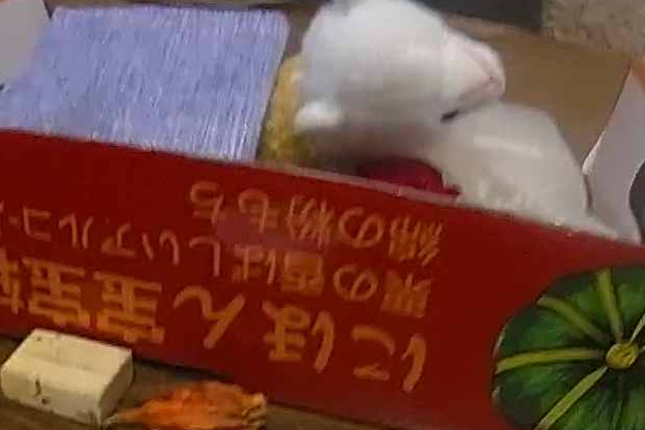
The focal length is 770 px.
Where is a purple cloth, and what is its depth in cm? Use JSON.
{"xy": [148, 78], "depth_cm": 27.3}
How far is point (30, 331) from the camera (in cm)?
22.3
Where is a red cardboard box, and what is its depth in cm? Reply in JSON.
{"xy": [210, 284], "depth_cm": 19.4}
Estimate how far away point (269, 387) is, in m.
0.209
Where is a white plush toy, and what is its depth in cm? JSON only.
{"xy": [406, 72], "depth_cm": 21.2}
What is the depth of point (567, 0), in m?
0.527
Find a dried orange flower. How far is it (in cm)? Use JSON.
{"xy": [200, 410], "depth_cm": 19.5}
